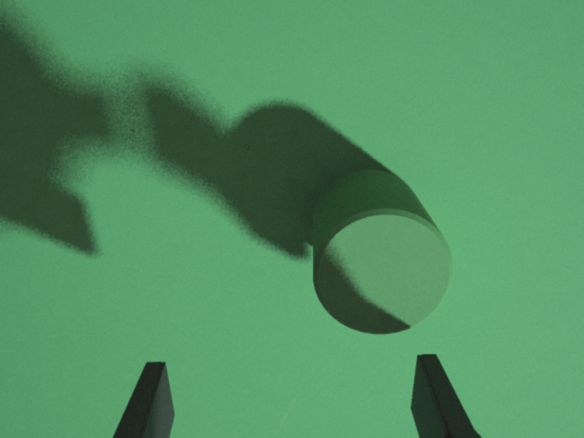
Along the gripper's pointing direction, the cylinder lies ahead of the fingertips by 1.2 cm.
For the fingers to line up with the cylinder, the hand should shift 2.5 cm right.
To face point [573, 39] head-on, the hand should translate 9.6 cm right and 9.2 cm up.
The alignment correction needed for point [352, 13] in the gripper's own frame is 2.2 cm right and 10.0 cm up.
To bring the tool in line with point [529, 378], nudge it right.
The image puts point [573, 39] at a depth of 16.5 cm.
